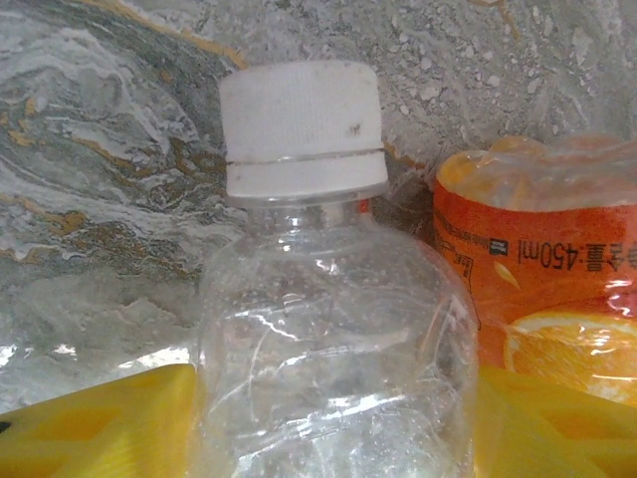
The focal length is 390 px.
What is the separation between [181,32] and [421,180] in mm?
74

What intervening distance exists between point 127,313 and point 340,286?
6.0cm

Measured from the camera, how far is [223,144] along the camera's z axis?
0.309 ft

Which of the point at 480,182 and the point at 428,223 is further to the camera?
the point at 428,223

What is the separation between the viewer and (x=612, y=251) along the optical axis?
70 mm

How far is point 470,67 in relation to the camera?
0.11 metres

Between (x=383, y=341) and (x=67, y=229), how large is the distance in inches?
2.92

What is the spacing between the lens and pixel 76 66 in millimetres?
80

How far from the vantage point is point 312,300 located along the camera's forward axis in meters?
0.07

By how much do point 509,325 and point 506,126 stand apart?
0.07 meters

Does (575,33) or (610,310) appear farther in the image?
(575,33)

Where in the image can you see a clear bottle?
(333, 309)

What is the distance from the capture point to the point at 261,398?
0.225 ft

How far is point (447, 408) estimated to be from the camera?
0.252ft

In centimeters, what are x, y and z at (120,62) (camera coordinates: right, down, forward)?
(-4.3, -3.8, 8.2)

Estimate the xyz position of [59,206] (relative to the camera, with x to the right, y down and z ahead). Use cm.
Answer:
(-5.9, -0.7, 8.6)

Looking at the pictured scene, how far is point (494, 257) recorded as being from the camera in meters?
0.08

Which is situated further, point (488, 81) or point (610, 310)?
point (488, 81)
